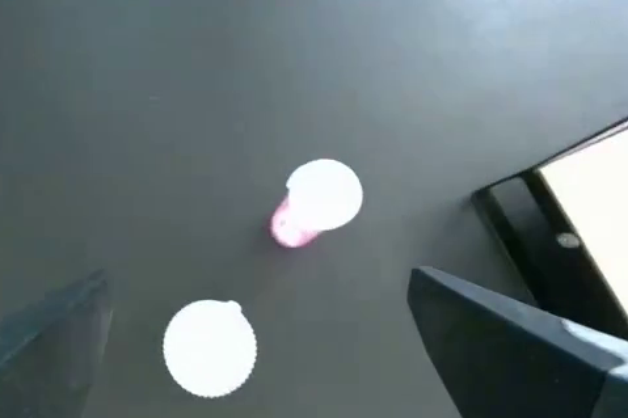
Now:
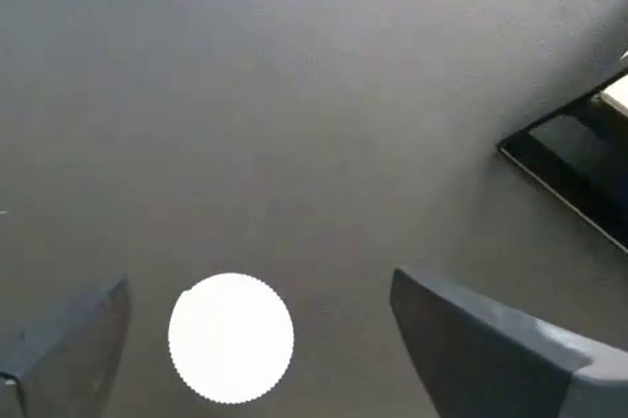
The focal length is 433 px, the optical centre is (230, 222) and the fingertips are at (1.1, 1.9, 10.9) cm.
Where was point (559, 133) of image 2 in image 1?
[510, 192]
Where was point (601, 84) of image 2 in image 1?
[543, 160]
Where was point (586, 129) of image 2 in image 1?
[529, 193]
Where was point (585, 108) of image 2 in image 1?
[530, 177]
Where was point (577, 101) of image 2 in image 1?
[528, 170]
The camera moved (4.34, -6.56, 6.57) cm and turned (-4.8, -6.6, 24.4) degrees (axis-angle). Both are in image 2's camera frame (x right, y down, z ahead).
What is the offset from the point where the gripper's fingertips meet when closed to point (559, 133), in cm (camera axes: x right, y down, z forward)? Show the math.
Match in image 1: (510, 192)
Lens distortion: small
Without the rotation = (510, 192) rotated by (4.8, 6.6, -24.4) degrees = (542, 15)
Parallax in y = 15 - 133 = -118 px
Pixels from centre = 15 - 222 = -207 px
Depth = (focal length * move down - pixels from centre * move ahead) / parallax = (433 * (-6.56) - (-207) * 6.57) / (-118) = (-2840.48 - (-1359.99)) / (-118) = -1480.49 / (-118) = 12.5 cm
Right of the camera: about 9.7 cm
Down from the camera: about -2.6 cm
Offset = (right, down, depth) - fingertips = (9.7, -2.6, 12.5) - (1.1, 1.9, 10.9) = (8.6, -4.5, 1.6) cm
Would the fingertips close on that exact spot? no
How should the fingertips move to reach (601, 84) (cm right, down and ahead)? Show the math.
Match in image 1: (543, 160)
Lens distortion: small
Without the rotation = (543, 160) rotated by (4.8, 6.6, -24.4) degrees = (565, -36)
Parallax in y = -36 - 84 = -120 px
Pixels from centre = -36 - 222 = -258 px
Depth = (focal length * move down - pixels from centre * move ahead) / parallax = (433 * (-6.56) - (-258) * 6.57) / (-120) = (-2840.48 - (-1695.06)) / (-120) = -1145.42 / (-120) = 9.5 cm
Right of the camera: about 8.3 cm
Down from the camera: about -3.1 cm
Offset = (right, down, depth) - fingertips = (8.3, -3.1, 9.5) - (1.1, 1.9, 10.9) = (7.2, -5.0, -1.4) cm
Would the fingertips close on that exact spot? no
